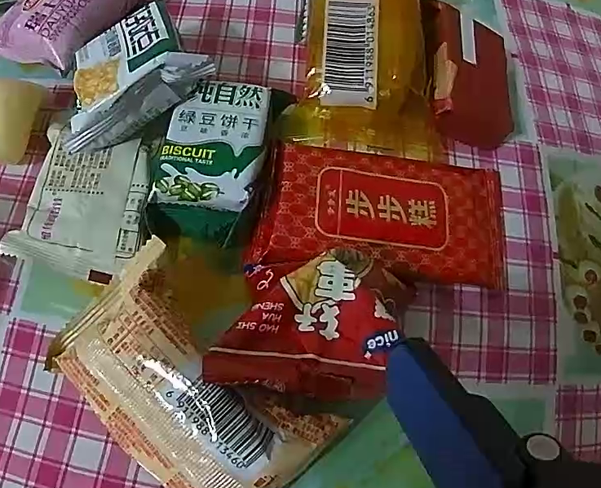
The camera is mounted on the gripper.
less depth (point (244, 370) vs point (103, 107))	Point (244, 370)
distance camera to point (581, 232)	9.2 inches
camera depth of point (548, 106)	10.2 inches
estimated depth of point (235, 255)	8.2 inches
point (459, 193) z-depth	8.7 inches
